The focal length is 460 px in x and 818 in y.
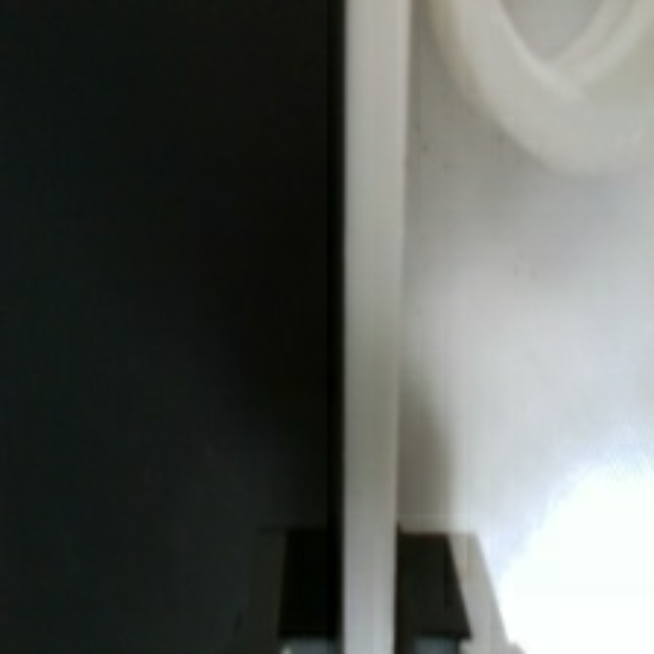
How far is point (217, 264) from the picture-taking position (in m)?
0.090

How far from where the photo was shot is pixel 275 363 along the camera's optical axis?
0.303 feet

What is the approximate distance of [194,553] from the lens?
103 mm

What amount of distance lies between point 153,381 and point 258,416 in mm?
23

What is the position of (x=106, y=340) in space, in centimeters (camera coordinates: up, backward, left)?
(-0.2, -9.6, 4.7)

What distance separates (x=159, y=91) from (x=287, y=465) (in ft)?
0.157

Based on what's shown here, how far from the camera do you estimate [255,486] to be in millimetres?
98

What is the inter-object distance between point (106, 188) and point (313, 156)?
4.1 centimetres

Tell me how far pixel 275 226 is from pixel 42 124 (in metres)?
0.047

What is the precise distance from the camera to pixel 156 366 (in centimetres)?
9.6

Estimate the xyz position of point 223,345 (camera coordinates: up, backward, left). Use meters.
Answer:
(-0.003, -0.093, 0.022)

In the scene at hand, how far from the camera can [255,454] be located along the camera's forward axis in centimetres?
9.7

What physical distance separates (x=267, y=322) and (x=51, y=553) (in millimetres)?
64

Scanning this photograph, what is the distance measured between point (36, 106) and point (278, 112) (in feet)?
0.156

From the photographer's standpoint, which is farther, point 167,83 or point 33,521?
point 33,521

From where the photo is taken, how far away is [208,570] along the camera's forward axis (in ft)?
0.341

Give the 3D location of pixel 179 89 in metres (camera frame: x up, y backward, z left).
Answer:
(0.024, -0.085, 0.028)

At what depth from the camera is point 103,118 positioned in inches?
3.45

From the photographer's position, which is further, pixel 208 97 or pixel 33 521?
pixel 33 521

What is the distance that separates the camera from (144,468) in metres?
0.101
